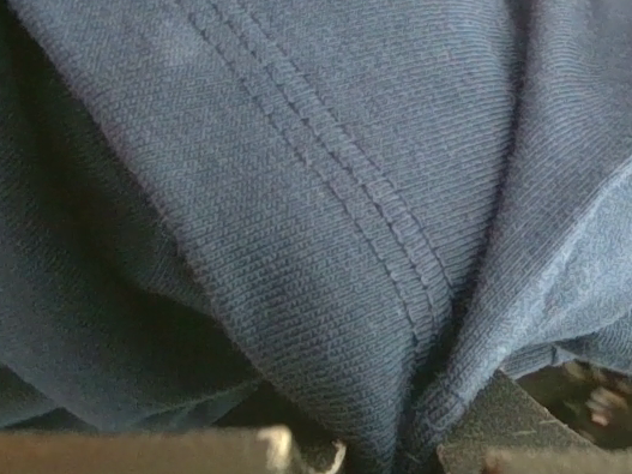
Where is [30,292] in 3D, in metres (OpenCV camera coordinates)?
(-0.037, 0.007, 0.106)

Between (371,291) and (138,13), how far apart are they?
0.133 feet

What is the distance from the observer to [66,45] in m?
0.087

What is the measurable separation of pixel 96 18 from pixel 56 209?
0.093 feet

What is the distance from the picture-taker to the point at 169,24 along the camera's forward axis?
0.290ft

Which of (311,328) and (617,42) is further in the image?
(617,42)

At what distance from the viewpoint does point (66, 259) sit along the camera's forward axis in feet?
0.351

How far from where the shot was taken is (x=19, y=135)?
0.326 feet

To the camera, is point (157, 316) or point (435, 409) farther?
point (157, 316)

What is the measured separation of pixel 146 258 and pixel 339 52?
38mm

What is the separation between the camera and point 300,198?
8.6cm

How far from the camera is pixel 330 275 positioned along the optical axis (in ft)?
0.278

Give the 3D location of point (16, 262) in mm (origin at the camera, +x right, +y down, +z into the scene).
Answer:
(-38, 3, 104)

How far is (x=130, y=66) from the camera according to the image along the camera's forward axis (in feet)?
0.286

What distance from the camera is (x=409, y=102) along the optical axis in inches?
3.66

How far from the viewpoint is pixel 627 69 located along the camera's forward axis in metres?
0.105

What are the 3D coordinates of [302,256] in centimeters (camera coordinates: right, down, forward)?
(-0.1, 0.2, 8.5)

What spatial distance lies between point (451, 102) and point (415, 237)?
0.019 metres

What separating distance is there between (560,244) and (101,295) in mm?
62

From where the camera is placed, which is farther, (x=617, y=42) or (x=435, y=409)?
(x=617, y=42)
